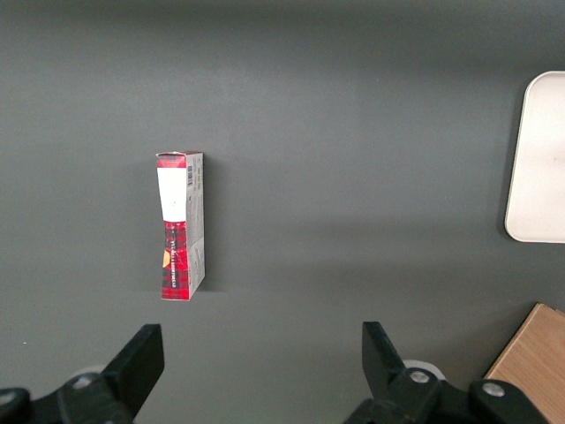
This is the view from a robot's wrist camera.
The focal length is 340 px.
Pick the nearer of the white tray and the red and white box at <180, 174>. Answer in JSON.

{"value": "red and white box"}

